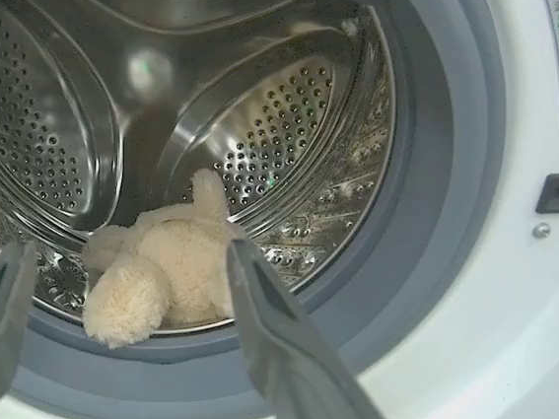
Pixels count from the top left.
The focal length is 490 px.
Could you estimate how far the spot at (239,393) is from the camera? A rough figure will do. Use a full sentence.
The spot at (239,393) is at a depth of 0.32 metres.
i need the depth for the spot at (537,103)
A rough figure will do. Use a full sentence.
Measured from the camera, the spot at (537,103) is 0.27 metres away.
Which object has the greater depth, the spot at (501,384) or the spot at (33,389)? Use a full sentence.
Of the spot at (501,384) and the spot at (33,389), the one with the larger depth is the spot at (501,384).
